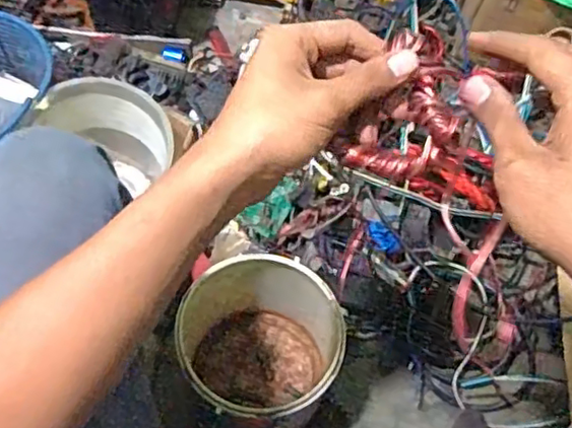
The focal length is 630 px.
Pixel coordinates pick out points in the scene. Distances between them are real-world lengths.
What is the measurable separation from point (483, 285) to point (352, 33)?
21.30 inches

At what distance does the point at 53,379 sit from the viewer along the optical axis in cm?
33.2

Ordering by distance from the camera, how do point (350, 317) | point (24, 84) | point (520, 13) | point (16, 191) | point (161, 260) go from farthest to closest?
1. point (520, 13)
2. point (350, 317)
3. point (24, 84)
4. point (16, 191)
5. point (161, 260)

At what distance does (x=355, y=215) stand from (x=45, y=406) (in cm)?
57.8

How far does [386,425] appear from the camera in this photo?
818mm

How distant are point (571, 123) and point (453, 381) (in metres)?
0.585

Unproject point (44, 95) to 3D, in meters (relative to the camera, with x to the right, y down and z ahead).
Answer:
(-0.276, -0.134, 0.722)

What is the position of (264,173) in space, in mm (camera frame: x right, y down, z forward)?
(-13, -22, 364)

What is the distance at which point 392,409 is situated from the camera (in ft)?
2.709

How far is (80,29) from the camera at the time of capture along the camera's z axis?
3.376 feet

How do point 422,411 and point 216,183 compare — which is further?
point 422,411

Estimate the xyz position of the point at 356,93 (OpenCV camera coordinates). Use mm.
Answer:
(39, -67, 361)

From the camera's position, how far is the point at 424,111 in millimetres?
372

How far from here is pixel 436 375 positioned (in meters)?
0.833

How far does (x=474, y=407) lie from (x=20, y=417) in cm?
64.1

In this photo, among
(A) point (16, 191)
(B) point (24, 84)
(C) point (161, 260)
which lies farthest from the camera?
(B) point (24, 84)

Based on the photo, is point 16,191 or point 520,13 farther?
point 520,13

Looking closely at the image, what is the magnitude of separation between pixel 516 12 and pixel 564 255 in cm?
73.9

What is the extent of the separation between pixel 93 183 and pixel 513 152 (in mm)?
259

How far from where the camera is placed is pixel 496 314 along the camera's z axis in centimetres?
83.0

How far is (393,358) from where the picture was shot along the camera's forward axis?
84.1 centimetres

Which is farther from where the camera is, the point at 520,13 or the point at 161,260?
the point at 520,13

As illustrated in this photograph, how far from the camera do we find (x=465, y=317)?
83.7cm
